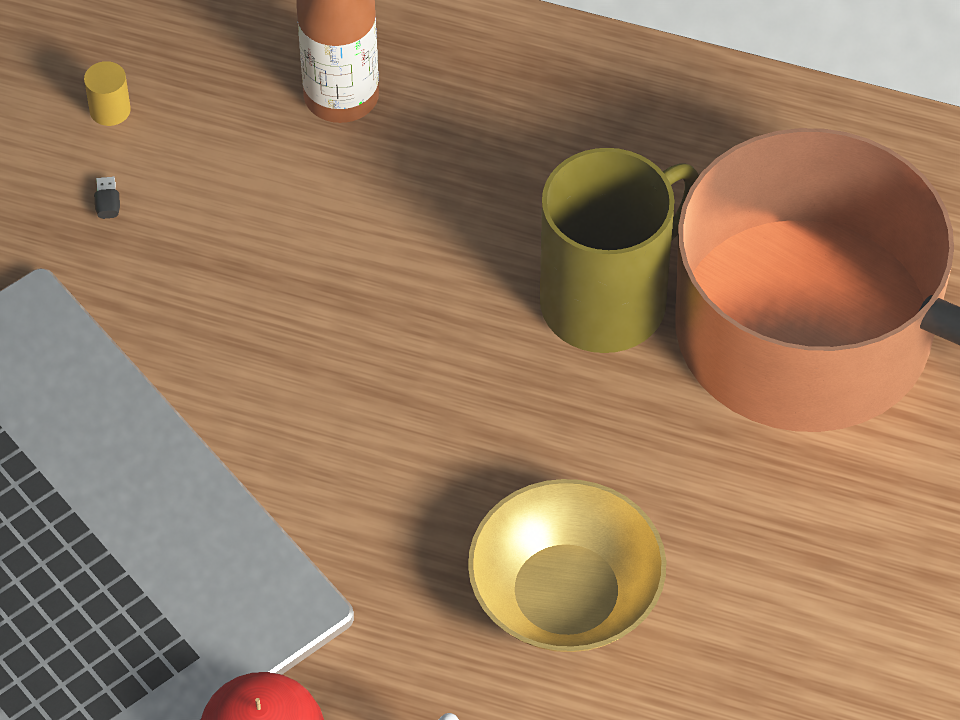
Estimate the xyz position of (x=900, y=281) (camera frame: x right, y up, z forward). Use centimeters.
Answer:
(27.2, 5.1, 206.7)

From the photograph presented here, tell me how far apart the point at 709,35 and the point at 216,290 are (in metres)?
1.402

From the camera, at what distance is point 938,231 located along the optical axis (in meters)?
2.001

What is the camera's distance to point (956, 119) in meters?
2.146

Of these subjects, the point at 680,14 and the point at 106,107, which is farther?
the point at 680,14

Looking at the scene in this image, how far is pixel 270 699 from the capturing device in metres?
1.830

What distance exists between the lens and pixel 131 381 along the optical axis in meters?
2.017

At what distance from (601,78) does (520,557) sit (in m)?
0.383

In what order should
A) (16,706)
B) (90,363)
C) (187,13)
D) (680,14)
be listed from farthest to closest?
(680,14) > (187,13) > (90,363) > (16,706)

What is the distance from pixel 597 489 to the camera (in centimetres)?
194.6

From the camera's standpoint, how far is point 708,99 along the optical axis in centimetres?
215.6

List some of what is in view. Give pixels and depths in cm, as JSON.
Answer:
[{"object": "bowl", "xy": [567, 565], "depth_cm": 195.1}, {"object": "mug", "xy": [608, 218], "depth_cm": 205.4}]

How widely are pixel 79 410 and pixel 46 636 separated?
6.37 inches

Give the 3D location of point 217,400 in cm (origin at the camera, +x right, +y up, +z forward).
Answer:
(-16.6, -2.6, 202.3)

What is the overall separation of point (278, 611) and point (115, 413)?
0.178 meters

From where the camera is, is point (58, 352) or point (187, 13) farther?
point (187, 13)

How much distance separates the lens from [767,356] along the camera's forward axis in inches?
76.61

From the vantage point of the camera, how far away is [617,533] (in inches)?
76.76
